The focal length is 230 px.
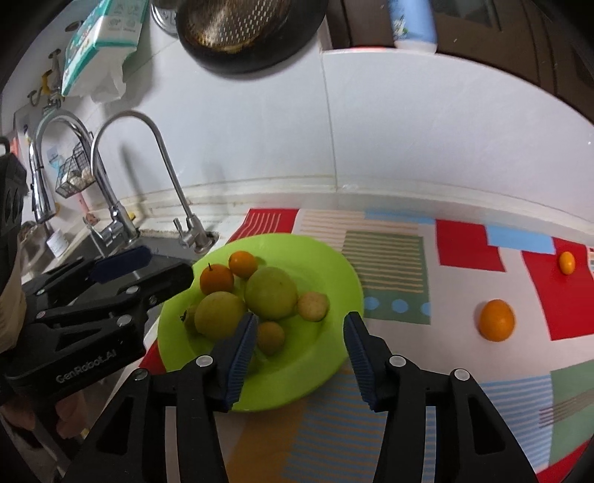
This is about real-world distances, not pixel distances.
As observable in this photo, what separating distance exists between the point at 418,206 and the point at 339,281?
0.173 metres

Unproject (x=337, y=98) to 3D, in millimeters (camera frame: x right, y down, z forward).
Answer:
(48, -202, 242)

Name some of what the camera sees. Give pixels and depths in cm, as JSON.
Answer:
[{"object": "small tan fruit", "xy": [270, 337], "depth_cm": 18.1}, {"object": "green plate", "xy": [334, 268], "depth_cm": 24.1}]

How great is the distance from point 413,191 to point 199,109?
36.3cm

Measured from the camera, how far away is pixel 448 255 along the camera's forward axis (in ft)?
0.807

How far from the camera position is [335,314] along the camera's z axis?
201 millimetres

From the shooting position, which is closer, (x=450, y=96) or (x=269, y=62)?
(x=450, y=96)

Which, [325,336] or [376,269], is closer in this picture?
[325,336]

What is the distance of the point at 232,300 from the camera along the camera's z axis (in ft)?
0.628

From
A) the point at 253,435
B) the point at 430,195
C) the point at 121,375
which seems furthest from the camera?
the point at 430,195

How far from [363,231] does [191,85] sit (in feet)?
1.192

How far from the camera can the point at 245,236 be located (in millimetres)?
330

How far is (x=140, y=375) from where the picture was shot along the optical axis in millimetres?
61

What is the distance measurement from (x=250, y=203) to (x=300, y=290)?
21.1 centimetres

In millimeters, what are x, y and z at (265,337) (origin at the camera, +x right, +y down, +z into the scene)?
(-29, 69, 180)

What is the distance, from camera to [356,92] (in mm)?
228

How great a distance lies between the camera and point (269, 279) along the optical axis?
0.649 feet

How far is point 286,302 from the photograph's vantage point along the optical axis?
7.69 inches
